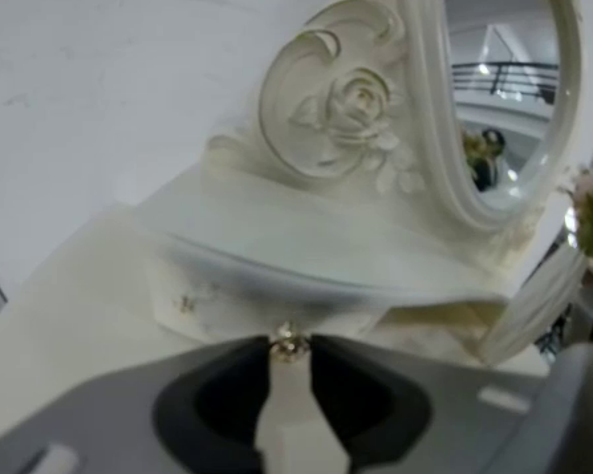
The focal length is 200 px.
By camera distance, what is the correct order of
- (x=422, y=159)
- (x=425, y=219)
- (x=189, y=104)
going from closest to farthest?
(x=189, y=104) < (x=422, y=159) < (x=425, y=219)

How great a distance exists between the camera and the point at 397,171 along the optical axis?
203mm

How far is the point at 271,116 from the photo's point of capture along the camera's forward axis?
0.15 meters

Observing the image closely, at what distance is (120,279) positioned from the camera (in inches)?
6.10

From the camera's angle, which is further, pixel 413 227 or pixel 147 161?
pixel 413 227

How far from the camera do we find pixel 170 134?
0.17 meters

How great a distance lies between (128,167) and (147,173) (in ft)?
0.09

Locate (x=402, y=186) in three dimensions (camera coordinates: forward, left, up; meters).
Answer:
(0.214, -0.123, 0.058)

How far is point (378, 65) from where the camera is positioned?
143 mm

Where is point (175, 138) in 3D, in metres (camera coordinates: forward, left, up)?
(0.173, 0.122, 0.101)

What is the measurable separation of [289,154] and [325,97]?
5.8 centimetres

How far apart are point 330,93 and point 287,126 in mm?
46

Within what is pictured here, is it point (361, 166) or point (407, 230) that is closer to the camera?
point (361, 166)

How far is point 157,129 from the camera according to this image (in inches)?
6.48

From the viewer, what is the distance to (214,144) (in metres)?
0.16

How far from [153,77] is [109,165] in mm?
110

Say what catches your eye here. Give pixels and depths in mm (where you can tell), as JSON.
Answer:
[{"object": "small metallic knob", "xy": [289, 347]}, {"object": "drawer", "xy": [227, 295]}, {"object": "carved scroll", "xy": [337, 112], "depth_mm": 150}]

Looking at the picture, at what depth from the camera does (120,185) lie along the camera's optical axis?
0.18m
